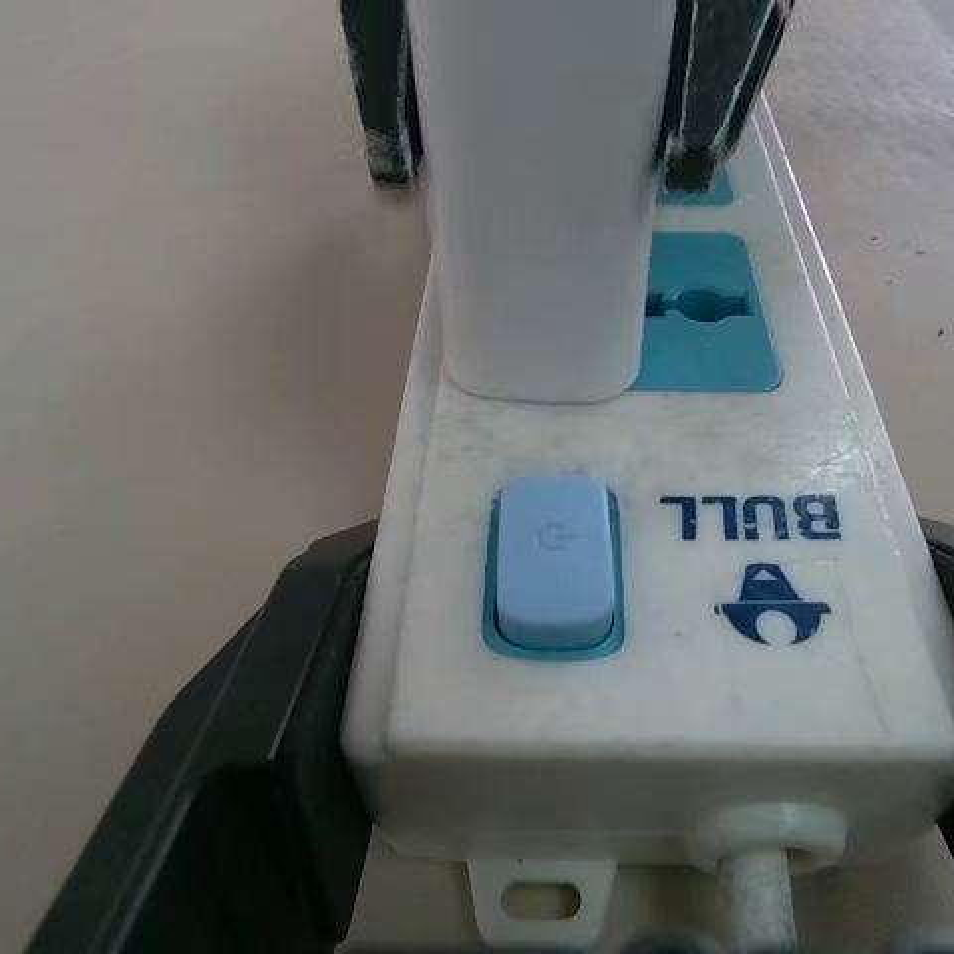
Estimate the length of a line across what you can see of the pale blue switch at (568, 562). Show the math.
True size ≈ 1.1 cm
Opposite edges: (497, 562), (613, 562)
Apparent size = 613 - 497 = 116 px
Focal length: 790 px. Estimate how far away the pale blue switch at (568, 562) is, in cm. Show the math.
Distance from the camera = focal length · true size / apparent size = 790 · 1.1 / 116 = 7.5 cm
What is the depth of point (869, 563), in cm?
7.8
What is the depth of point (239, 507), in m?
0.122
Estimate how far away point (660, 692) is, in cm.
7.0
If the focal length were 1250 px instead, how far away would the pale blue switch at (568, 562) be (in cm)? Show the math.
Distance from the camera = focal length · true size / apparent size = 1250 · 1.1 / 116 = 11.9 cm
